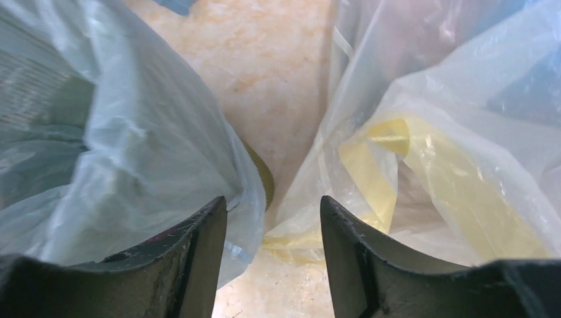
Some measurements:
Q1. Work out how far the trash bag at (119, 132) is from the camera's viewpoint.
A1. ~0.139 metres.

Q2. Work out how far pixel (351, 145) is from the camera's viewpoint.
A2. ~0.232 metres.

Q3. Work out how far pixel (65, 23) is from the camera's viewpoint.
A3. ~0.228 metres.

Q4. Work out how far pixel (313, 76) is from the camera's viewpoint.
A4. ~0.446 metres.

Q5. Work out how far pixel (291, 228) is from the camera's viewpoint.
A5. ~0.314 metres.

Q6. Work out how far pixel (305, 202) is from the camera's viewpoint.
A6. ~0.301 metres.

